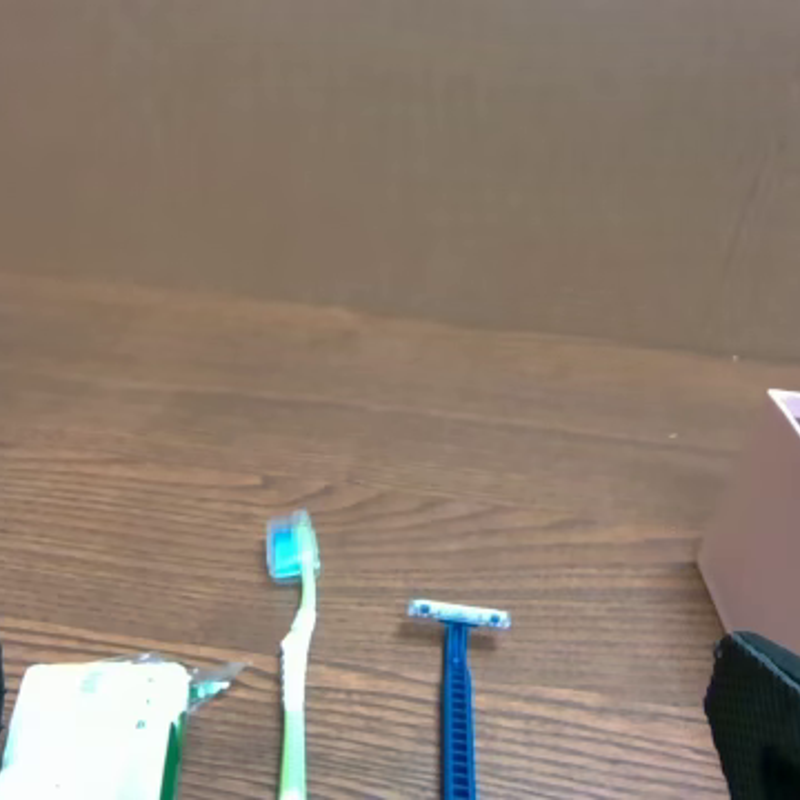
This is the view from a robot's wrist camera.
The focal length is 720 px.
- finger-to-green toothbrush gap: 25.0 cm
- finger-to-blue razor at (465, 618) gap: 22.8 cm
